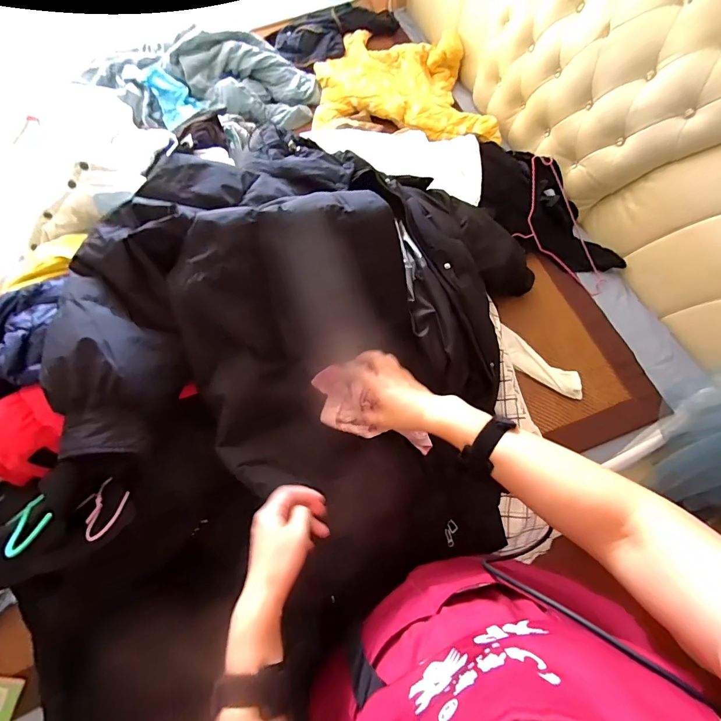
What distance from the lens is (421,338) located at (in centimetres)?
62.6

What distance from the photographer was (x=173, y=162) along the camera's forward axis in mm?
584

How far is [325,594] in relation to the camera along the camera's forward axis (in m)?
0.543

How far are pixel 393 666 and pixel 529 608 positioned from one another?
0.432ft

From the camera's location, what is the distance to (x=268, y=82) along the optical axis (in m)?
1.229

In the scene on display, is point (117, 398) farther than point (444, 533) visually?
No

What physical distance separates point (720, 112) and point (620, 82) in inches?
8.03

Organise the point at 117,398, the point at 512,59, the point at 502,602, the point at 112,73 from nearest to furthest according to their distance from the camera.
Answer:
1. the point at 502,602
2. the point at 117,398
3. the point at 512,59
4. the point at 112,73

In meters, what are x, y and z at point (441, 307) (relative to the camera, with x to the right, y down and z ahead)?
(0.136, -0.089, 0.645)

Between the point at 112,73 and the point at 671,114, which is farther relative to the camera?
the point at 112,73

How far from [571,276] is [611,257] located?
107mm

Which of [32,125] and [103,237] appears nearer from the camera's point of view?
[103,237]

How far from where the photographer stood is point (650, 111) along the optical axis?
0.820 meters

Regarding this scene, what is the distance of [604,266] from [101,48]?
1.671 metres

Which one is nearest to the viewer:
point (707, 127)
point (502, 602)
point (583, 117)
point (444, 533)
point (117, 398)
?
point (502, 602)

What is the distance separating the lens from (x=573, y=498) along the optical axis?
0.332m

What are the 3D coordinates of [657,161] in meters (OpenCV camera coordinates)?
(0.676, -0.453, 0.868)

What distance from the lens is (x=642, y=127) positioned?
0.846m

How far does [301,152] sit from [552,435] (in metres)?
0.940

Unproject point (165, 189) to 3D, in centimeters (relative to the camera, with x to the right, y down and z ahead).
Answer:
(-28.7, -25.1, 56.1)

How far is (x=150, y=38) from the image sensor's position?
4.038 feet

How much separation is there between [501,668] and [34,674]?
88.3cm

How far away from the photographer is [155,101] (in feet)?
3.696
